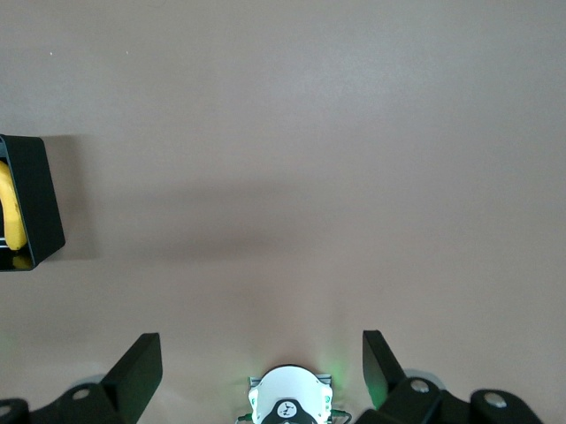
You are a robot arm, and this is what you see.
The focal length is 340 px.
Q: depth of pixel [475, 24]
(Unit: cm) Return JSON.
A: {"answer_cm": 57.7}
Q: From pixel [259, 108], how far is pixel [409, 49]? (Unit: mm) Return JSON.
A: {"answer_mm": 282}
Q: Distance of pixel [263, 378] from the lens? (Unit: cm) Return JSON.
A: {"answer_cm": 76.5}
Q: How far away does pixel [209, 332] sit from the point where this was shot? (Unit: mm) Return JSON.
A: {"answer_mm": 748}
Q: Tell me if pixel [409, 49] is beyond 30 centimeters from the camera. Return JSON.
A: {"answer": true}
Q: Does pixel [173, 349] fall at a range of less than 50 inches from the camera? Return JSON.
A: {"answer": true}
